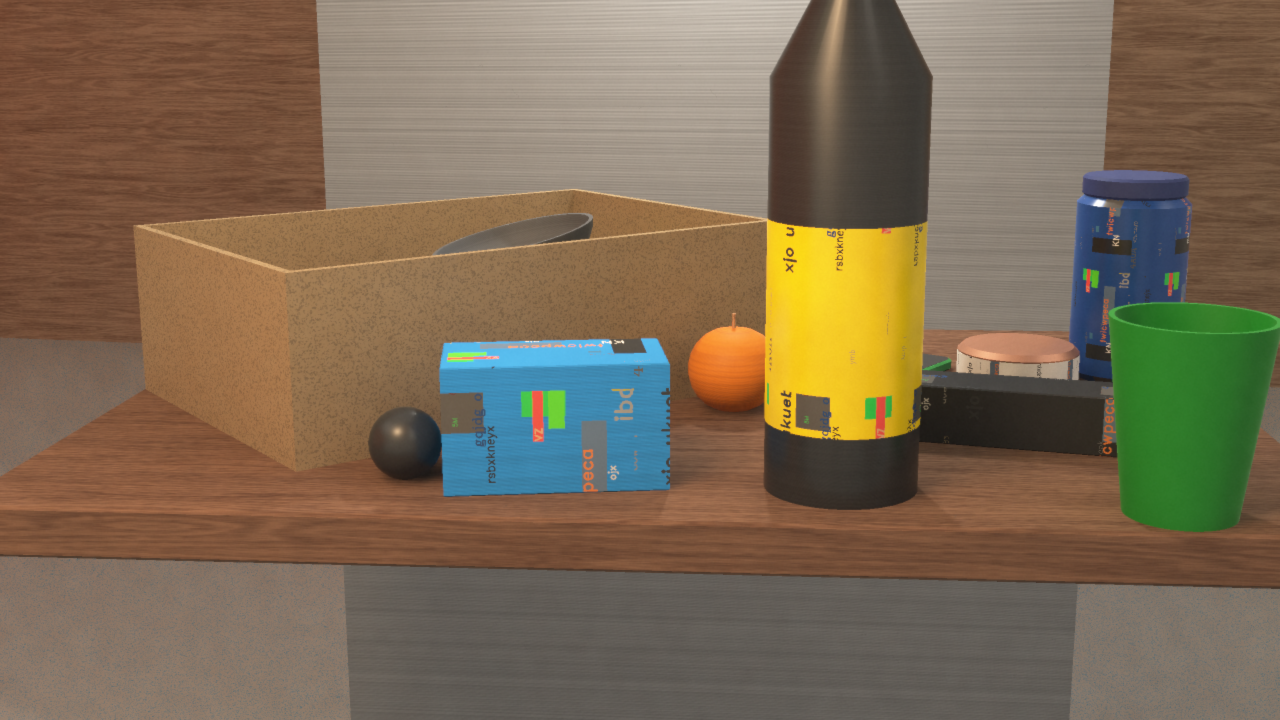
- Let me know the depth of the jar at [1125, 254].
- roughly 110 centimeters
- Could you estimate how far the ball at [405, 443] is from the camera?
- roughly 88 centimeters
- Need the farther of the box at [554, 417] and the point at [315, 24] from the camera.
- the point at [315, 24]
- Is the point at [1096, 139] more distant from the camera than 70 centimeters?
- yes
